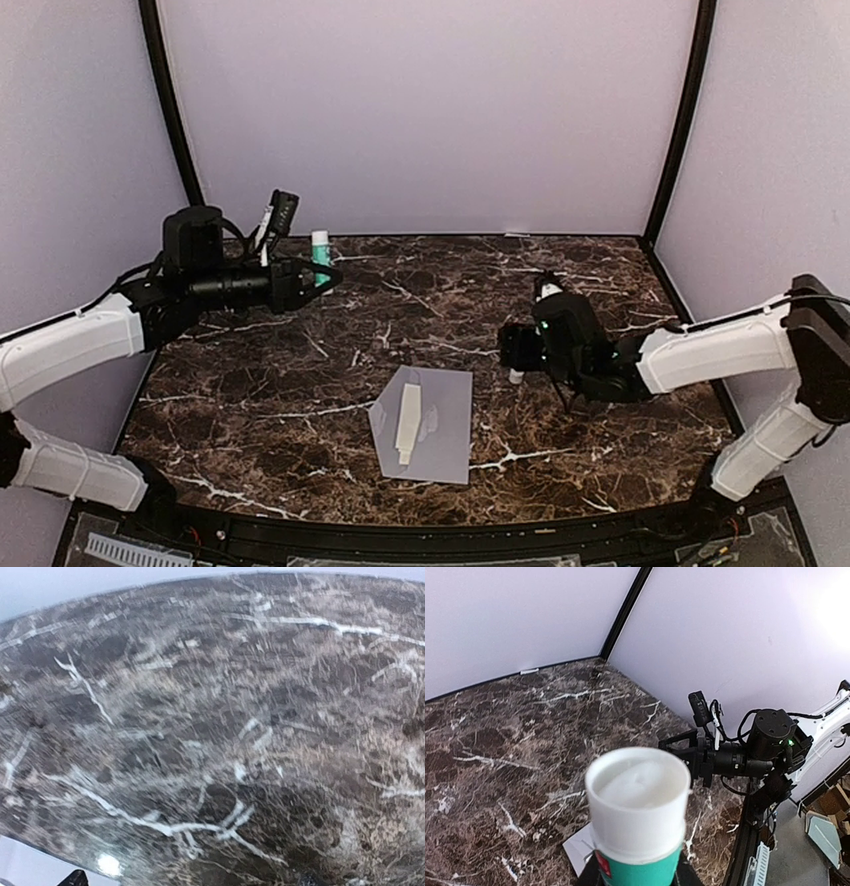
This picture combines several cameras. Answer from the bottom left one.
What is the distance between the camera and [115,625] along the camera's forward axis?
371 millimetres

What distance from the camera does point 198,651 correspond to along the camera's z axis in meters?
0.310

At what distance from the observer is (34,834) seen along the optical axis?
0.213 metres

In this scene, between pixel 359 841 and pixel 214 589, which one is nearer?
pixel 359 841

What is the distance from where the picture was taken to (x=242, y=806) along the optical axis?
0.678 ft

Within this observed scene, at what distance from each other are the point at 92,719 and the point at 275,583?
11.90 inches

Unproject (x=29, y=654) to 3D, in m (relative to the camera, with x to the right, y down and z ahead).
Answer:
(-0.278, -0.115, 0.381)

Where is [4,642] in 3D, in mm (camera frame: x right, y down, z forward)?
(-379, -161, 432)

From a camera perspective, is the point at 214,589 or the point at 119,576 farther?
the point at 119,576

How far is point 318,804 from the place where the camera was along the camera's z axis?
199mm

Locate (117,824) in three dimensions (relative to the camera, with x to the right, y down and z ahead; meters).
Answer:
(-0.074, 0.076, 0.211)

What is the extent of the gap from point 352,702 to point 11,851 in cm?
33.5

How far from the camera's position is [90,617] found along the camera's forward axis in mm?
400

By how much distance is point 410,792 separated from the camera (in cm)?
18.9

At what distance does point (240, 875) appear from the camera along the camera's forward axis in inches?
7.03

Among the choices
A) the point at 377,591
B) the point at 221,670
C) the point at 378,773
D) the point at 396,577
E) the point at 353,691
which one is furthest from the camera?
the point at 396,577

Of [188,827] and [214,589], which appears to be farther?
[214,589]

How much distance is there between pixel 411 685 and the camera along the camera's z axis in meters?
0.244

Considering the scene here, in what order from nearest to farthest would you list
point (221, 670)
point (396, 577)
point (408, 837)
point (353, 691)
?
1. point (408, 837)
2. point (353, 691)
3. point (221, 670)
4. point (396, 577)

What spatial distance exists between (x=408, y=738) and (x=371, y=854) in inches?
4.22

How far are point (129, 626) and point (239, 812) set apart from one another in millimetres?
282

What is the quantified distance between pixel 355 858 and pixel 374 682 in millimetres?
165

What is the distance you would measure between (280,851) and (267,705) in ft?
0.409
